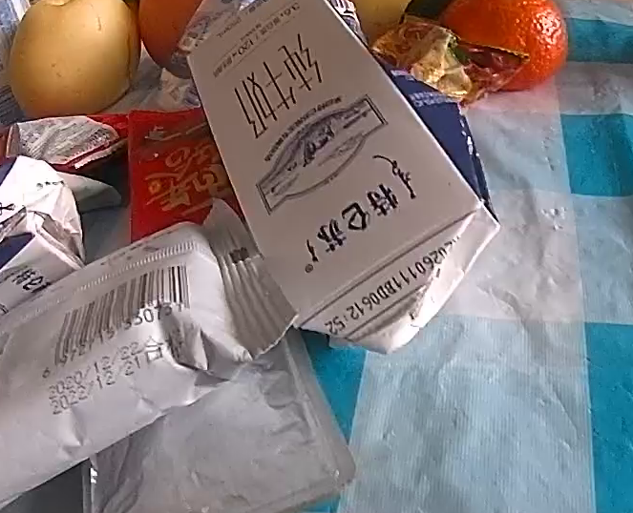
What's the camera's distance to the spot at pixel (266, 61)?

It's roughly 18.0 cm from the lens.

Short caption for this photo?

Milk carton, wrappers and fruit

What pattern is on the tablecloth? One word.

Checkered

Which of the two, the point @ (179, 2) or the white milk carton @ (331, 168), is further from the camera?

I think the point @ (179, 2).

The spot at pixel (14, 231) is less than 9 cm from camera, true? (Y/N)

N.

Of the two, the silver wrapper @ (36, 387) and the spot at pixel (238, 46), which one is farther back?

My answer is the spot at pixel (238, 46).

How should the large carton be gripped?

Hold it gently by its opposite sides so the thin cardboard isn't crushed.

